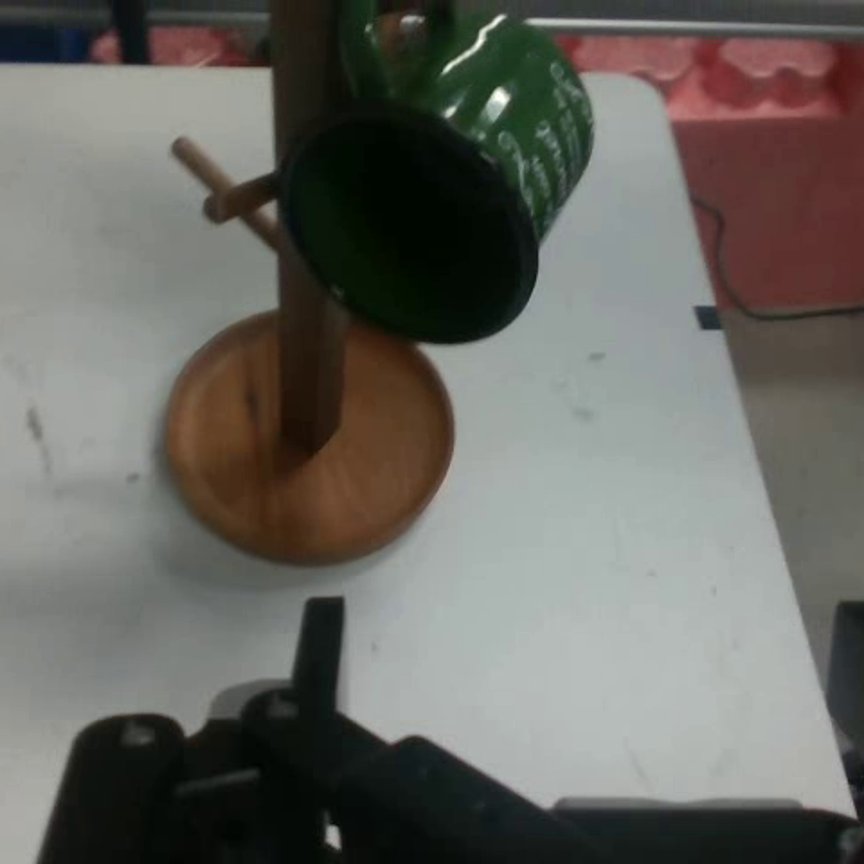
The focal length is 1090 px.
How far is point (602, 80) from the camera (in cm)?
75.5
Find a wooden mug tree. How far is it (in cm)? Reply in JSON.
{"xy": [310, 441], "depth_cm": 55.6}
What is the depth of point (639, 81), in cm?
75.7
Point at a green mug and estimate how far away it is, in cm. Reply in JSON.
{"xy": [422, 198], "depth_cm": 41.7}
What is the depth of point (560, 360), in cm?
62.5
